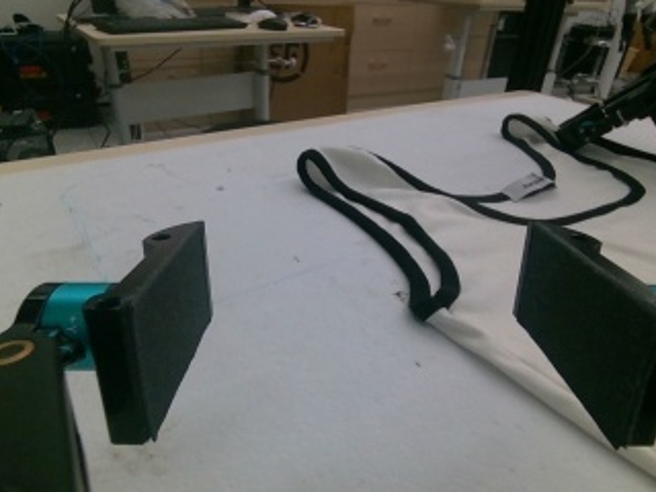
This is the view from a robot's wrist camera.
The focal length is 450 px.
how far away is the point at [95, 78] from the camera in this shot
Options: 99.4 centimetres | 784.9 centimetres | 394.2 centimetres | 198.0 centimetres
Answer:
198.0 centimetres
How far off is the point at [464, 462] from whoever took this picture?
Options: 8.7 centimetres | 23.5 centimetres | 14.3 centimetres | 38.5 centimetres
Answer:
14.3 centimetres
How much extra depth does the point at [419, 191] have over the point at [644, 341]?
Options: 5.8 centimetres | 24.7 centimetres | 51.1 centimetres | 12.0 centimetres
Answer:
24.7 centimetres
